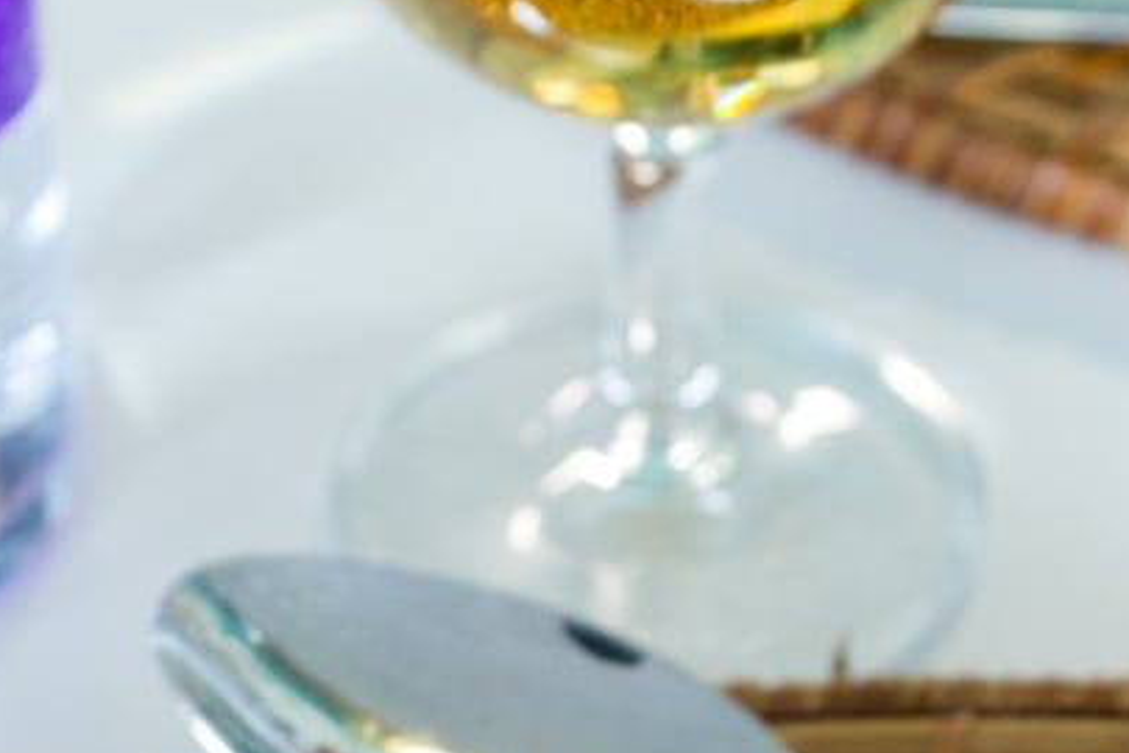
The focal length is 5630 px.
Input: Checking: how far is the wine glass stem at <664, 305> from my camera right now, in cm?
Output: 52.4
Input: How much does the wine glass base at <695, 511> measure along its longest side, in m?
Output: 0.059
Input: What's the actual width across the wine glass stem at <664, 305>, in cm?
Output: 1.0
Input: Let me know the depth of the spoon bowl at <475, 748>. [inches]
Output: 18.1
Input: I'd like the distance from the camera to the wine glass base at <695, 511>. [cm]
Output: 52.5
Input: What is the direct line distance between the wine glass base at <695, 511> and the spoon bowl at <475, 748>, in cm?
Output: 7.4
